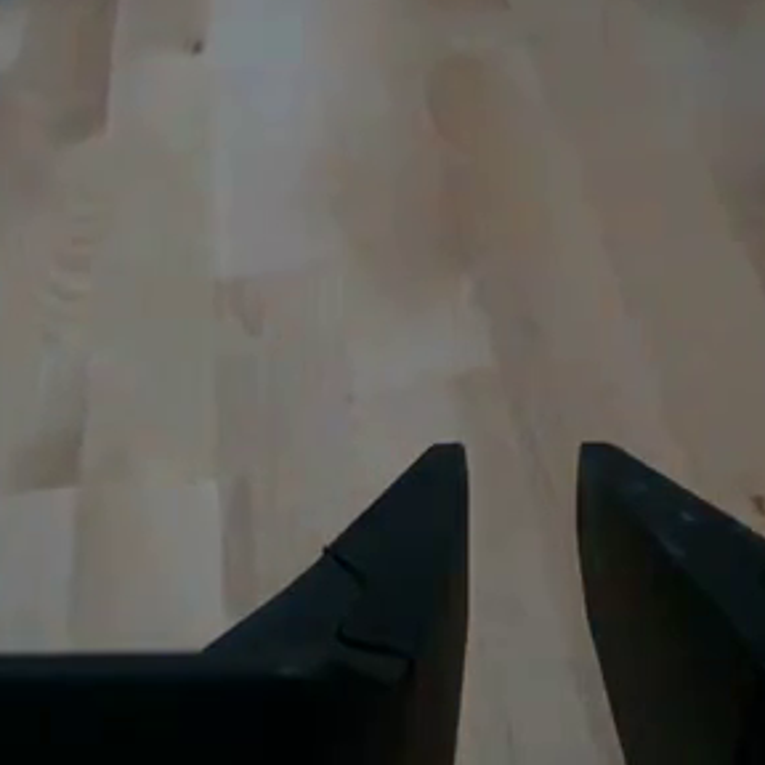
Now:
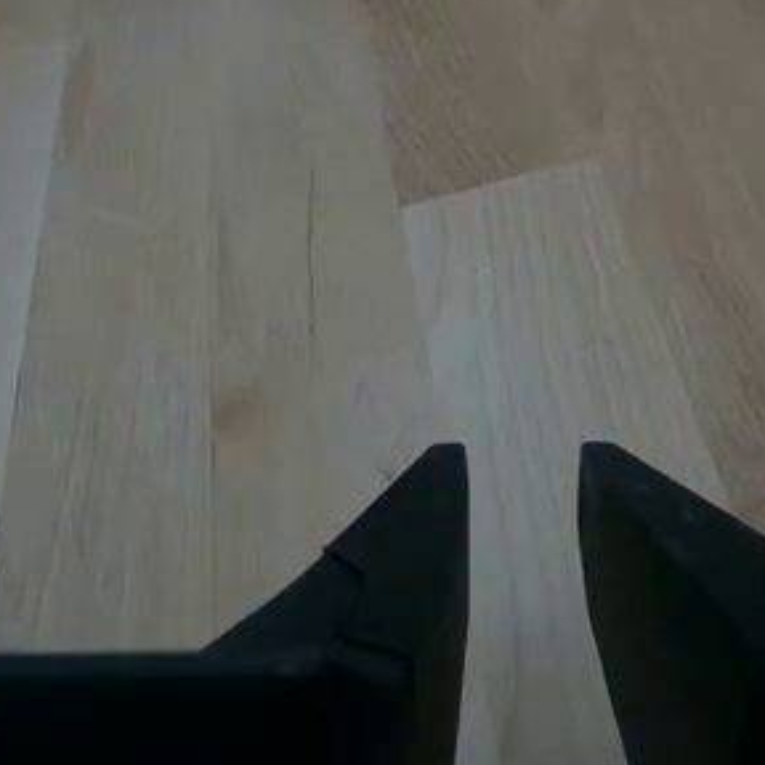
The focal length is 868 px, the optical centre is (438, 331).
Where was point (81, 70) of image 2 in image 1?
[243, 525]
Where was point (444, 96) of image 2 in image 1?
hidden
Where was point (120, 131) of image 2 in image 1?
hidden
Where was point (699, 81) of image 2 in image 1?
out of view
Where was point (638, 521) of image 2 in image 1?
on the gripper
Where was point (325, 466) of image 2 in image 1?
out of view
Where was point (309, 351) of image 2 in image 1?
out of view
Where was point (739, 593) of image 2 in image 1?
on the gripper
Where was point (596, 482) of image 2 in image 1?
on the gripper
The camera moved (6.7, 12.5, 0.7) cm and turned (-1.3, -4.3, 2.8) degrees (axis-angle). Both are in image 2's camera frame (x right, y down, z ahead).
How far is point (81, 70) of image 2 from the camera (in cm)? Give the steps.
Match in image 1: (243, 525)
Lens distortion: small
Corrected for the turn = (243, 525) rotated by (1.3, 4.3, -2.8) degrees = (320, 510)
Disparity in y = 510 - 70 = 440 px
Pixels from centre = 510 - 331 = 179 px
Depth = (focal length * move down - pixels from centre * move ahead) / disparity = (868 * 12.5 - 179 * 0.7) / 440 = (10850 - 125.3) / 440 = 10724.7 / 440 = 24.4 cm
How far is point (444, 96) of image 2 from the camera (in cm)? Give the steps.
Match in image 1: hidden, so can't triangulate
Depth by eye ≈ 20.6 cm
